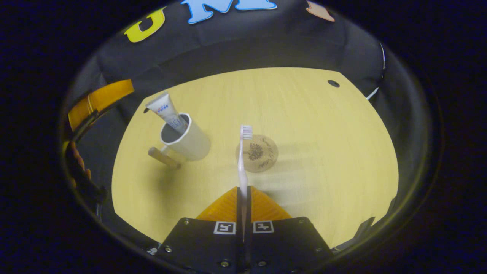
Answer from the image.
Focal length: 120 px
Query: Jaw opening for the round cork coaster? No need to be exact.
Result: ~77 millimetres
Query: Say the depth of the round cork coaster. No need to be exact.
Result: ~264 millimetres
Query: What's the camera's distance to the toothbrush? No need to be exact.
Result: ~166 millimetres
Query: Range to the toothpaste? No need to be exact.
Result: ~161 millimetres
